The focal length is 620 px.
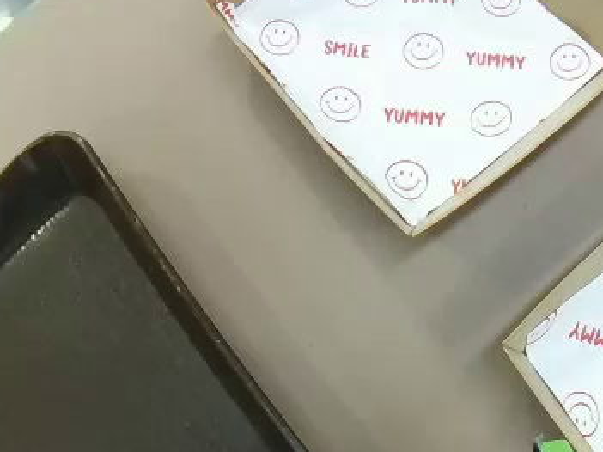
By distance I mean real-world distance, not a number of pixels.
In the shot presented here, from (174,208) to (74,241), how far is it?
51mm

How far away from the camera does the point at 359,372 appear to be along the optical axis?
24.3 centimetres

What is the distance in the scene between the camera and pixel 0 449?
0.26 metres

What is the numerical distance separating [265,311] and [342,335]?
34 millimetres

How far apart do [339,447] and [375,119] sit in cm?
13.7

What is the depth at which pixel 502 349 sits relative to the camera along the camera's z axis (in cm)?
23.3

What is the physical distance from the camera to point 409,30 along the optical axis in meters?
0.27

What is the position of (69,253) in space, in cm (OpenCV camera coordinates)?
(-10.9, 1.2, 27.8)

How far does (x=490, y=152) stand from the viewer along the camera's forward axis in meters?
0.25

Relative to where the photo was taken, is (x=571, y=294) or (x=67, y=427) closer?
(x=571, y=294)

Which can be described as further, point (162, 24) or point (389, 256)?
point (162, 24)

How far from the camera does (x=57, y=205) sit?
0.936 feet

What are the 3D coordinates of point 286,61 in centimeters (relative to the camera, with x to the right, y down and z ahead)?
(-0.7, -7.3, 26.9)

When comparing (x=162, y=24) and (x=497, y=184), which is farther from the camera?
(x=162, y=24)

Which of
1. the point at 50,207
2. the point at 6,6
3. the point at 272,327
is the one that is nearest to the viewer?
the point at 272,327

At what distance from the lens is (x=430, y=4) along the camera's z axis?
0.896 feet

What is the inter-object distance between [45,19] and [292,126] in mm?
168

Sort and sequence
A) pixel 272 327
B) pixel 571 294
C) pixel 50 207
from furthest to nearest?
pixel 50 207
pixel 272 327
pixel 571 294

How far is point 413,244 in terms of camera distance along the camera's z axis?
25.0cm

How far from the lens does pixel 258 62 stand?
0.25 meters

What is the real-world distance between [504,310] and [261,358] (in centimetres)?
10.1

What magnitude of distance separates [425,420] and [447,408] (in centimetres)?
1.0

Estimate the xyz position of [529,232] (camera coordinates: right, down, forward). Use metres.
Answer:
(0.093, 0.002, 0.242)
